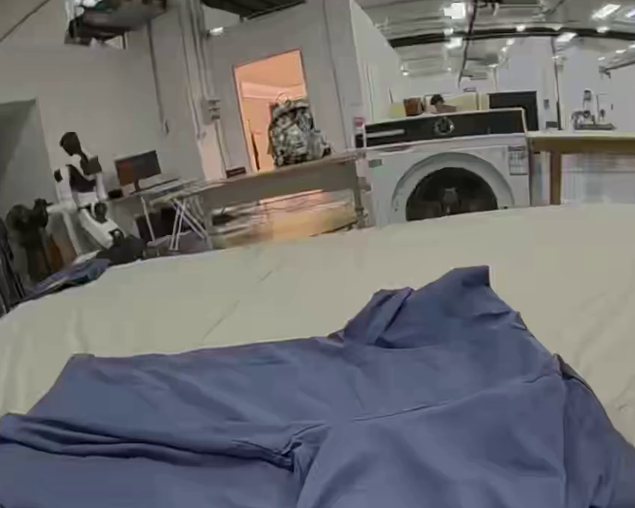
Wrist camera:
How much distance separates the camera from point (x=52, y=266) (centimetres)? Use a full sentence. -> Point (x=52, y=266) appears at a camera distance of 465.0 centimetres.
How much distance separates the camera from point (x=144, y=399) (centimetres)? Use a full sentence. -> Point (x=144, y=399) appears at a camera distance of 46.5 centimetres.
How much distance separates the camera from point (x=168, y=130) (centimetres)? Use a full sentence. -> Point (x=168, y=130) appears at a camera distance of 646.6 centimetres.
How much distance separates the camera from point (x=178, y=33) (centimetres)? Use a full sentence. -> Point (x=178, y=33) appears at a camera distance of 604.3 centimetres.
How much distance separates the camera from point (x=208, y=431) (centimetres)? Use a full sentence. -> Point (x=208, y=431) appears at a camera distance of 37.9 centimetres.
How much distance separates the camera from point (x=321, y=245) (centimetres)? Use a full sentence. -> Point (x=321, y=245) appears at a camera distance of 99.4 centimetres.
